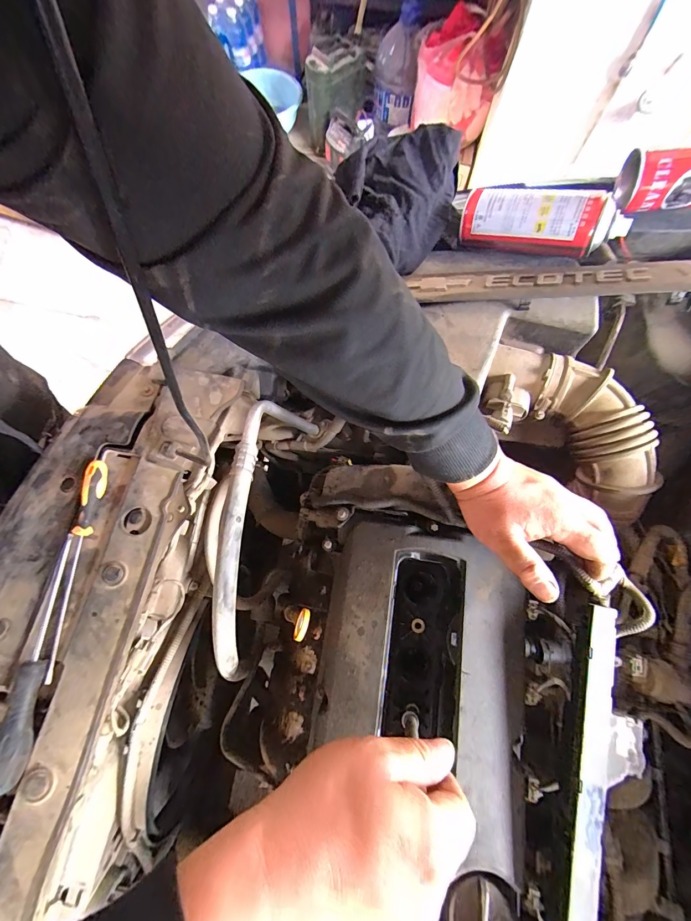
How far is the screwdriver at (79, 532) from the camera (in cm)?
37.8
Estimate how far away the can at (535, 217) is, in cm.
43.1
